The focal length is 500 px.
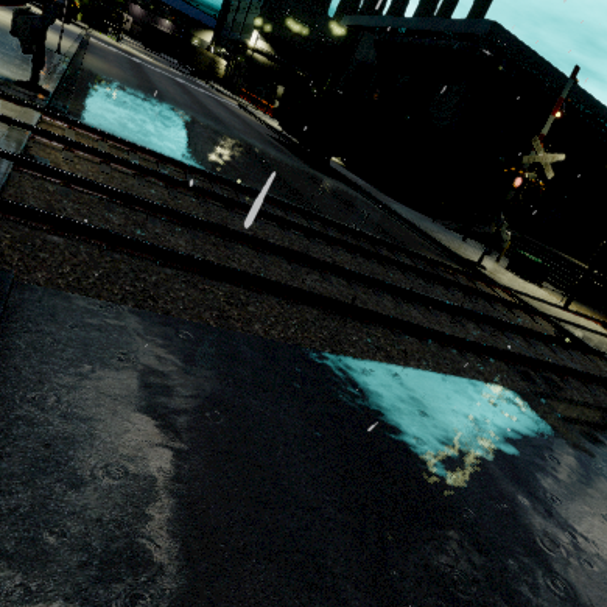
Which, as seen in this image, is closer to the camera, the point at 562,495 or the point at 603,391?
the point at 562,495

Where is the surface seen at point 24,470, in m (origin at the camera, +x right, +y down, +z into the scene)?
(-1.82, 1.10, 3.21)

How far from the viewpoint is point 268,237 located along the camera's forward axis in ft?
37.0

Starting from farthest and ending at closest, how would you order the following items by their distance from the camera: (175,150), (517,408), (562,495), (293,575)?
1. (175,150)
2. (517,408)
3. (562,495)
4. (293,575)

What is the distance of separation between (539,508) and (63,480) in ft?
16.3

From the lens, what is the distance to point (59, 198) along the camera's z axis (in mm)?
7650

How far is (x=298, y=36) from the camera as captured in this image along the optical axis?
78.2m

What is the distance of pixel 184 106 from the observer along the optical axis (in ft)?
99.3

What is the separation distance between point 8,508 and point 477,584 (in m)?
3.54

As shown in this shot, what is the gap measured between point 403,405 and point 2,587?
4893mm

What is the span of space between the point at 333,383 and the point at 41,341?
324 cm

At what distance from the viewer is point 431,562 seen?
389cm

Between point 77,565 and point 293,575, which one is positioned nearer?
point 77,565

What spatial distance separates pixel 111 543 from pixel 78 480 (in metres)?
0.56

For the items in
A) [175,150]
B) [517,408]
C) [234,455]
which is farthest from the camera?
[175,150]

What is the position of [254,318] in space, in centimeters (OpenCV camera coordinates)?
(-66, 24, 682)

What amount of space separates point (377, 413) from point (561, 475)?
2861 mm

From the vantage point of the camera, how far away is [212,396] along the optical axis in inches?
191

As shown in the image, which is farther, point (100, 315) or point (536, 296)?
point (536, 296)

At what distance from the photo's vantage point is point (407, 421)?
6.06 m

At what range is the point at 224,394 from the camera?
4966mm

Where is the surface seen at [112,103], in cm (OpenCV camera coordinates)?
(-687, -709, 1943)

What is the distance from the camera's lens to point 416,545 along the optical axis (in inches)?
158
